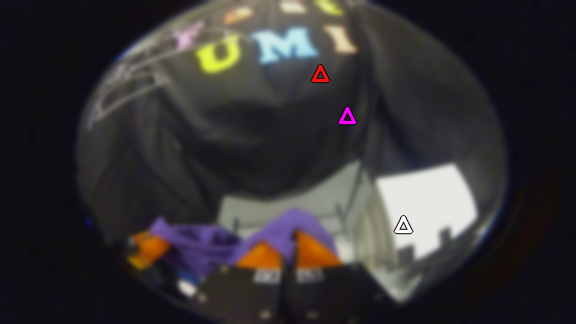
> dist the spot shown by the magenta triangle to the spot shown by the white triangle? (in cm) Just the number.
81.2
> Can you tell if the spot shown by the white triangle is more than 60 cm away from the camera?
No.
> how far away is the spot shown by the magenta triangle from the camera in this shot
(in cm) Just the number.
85.6
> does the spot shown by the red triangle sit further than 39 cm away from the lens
Yes.
